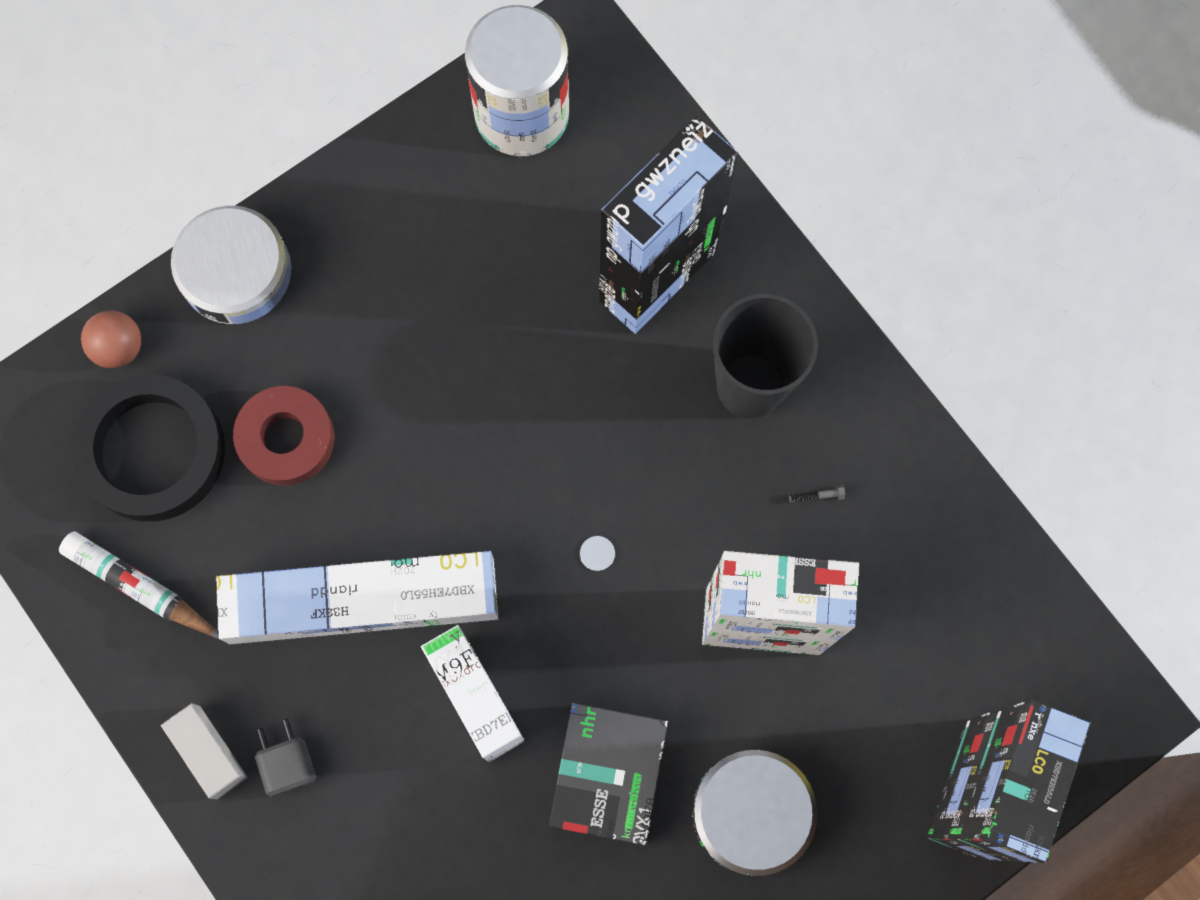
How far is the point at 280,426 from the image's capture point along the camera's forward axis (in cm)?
122.2

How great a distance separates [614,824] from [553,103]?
0.522 meters

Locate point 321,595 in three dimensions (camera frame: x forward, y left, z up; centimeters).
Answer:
(115.6, 19.7, -10.3)

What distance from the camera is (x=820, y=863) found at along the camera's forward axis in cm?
115.2

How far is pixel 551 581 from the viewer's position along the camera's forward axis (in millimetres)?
1197

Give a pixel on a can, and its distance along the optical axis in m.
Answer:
(754, 812), 1.125 m

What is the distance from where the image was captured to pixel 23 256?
2.197m

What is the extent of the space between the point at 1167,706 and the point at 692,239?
18.92 inches

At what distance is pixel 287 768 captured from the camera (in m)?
1.146

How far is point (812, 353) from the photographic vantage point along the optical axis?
112.6 cm

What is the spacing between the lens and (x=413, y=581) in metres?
1.159

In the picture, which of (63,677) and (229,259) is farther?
(63,677)

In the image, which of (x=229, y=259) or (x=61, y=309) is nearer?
(x=229, y=259)

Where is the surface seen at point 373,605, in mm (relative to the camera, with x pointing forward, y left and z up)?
(1155, 160, -110)

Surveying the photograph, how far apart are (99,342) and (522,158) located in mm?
349

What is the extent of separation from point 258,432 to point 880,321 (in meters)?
1.177

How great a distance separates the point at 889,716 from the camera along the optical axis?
3.857 feet

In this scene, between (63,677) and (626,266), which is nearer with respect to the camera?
(626,266)
